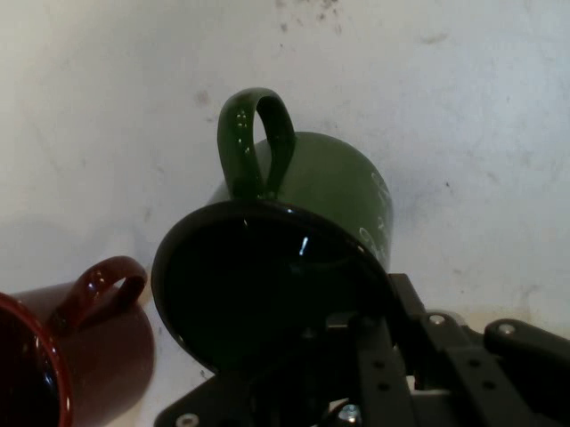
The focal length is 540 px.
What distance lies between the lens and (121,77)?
0.331 metres

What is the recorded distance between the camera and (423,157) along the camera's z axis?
0.283 meters

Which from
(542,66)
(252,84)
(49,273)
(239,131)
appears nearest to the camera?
(239,131)

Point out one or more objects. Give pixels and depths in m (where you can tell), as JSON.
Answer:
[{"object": "red mug", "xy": [70, 347], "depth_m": 0.258}, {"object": "green mug", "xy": [303, 223]}]

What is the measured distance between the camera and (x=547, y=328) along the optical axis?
26.7 cm

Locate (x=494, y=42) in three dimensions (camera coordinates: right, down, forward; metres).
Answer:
(0.105, -0.086, 0.272)

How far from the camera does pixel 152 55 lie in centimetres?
32.5

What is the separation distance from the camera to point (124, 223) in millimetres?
333

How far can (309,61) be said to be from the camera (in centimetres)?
29.9

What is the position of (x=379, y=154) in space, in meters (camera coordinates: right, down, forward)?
(0.051, -0.032, 0.289)

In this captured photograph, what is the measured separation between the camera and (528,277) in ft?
0.884

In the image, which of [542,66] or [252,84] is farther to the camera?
[252,84]

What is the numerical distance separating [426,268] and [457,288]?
18mm

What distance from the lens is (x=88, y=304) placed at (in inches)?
10.68

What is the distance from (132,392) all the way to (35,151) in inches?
6.50

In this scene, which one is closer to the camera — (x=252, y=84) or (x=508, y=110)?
(x=508, y=110)

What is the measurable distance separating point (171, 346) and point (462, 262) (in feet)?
0.574

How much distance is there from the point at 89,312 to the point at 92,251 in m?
0.071
